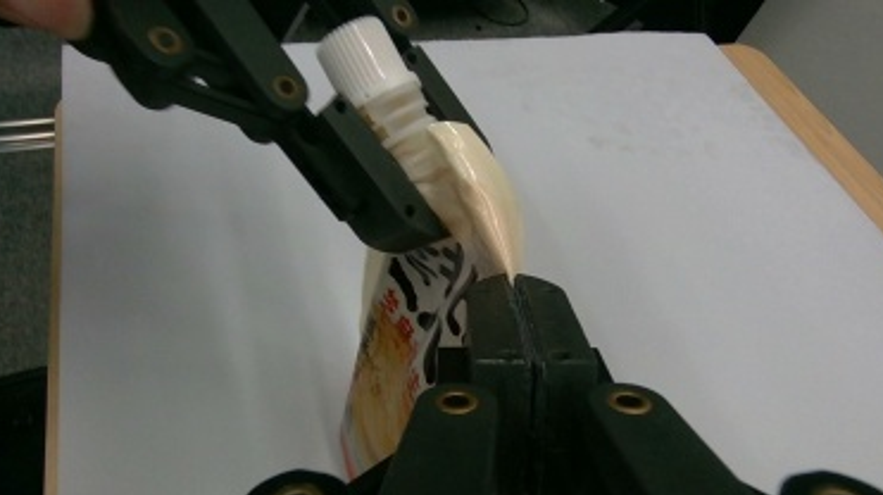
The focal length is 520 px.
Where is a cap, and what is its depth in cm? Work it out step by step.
Position in the image: (360, 55)
Opposite edges: (333, 86), (393, 48)
Span in pixels = sqrt((393 - 333)^2 + (86 - 48)^2) = 71 px
Real span: about 1.6 cm
Distance from the camera = focal length * real span / span in pixels = 520 * 1.6 / 71 = 11.7 cm
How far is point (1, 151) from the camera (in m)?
1.096
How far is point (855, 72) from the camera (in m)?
1.255
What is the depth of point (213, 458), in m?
0.210
